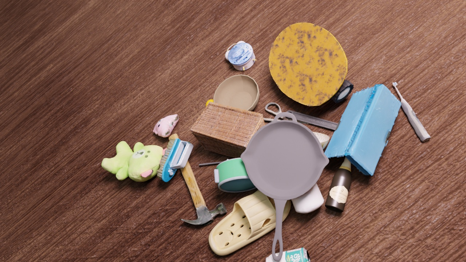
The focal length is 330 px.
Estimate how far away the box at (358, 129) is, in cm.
87.0
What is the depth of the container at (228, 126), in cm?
98.2
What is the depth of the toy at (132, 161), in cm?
108.8
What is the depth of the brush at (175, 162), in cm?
102.3
